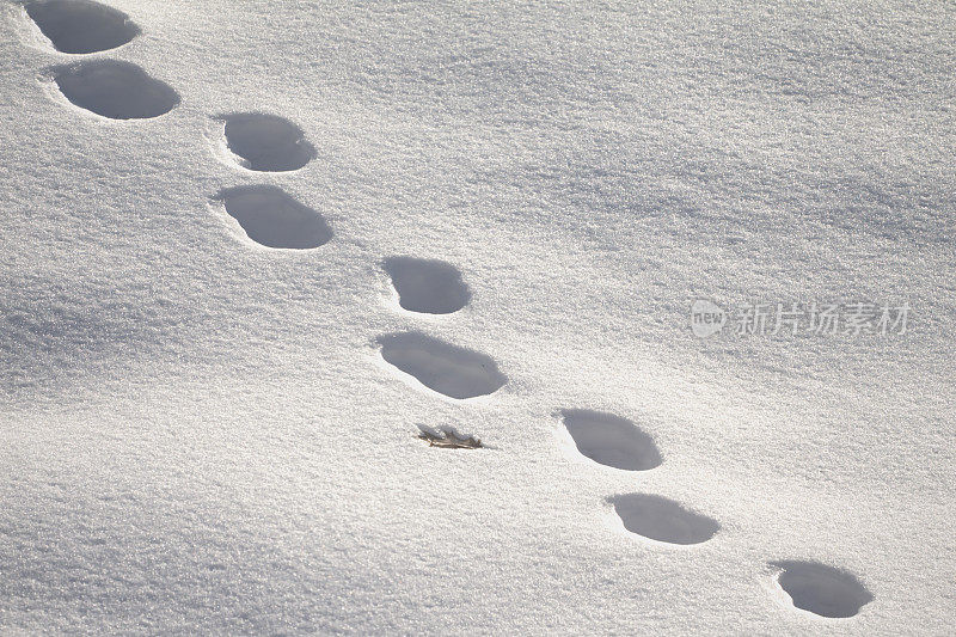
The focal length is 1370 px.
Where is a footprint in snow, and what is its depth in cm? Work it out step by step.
Pixel: (115, 90)
Edge pixels: (53, 75), (178, 103)
Apparent span = √((178 - 53)² + (103 - 75)²) = 128 px
Actual span ≈ 13.8 cm
Distance = focal length × actual span / apparent span = 1370 × 13.8 / 128 = 147.7 cm
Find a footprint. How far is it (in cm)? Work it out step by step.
Pixel: (442, 365)
Edge pixels: (378, 342), (502, 385)
Apparent span = √((502 - 378)² + (385 - 342)²) = 131 px
Actual span ≈ 11.9 cm
Distance = focal length × actual span / apparent span = 1370 × 11.9 / 131 = 124.5 cm
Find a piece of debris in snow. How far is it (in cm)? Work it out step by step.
Pixel: (448, 438)
Edge pixels: (420, 432), (480, 445)
Apparent span = √((480 - 420)² + (445 - 432)²) = 61 px
Actual span ≈ 5.3 cm
Distance = focal length × actual span / apparent span = 1370 × 5.3 / 61 = 119.0 cm
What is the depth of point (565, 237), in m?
1.370
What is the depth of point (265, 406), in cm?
117.3
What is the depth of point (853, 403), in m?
1.243
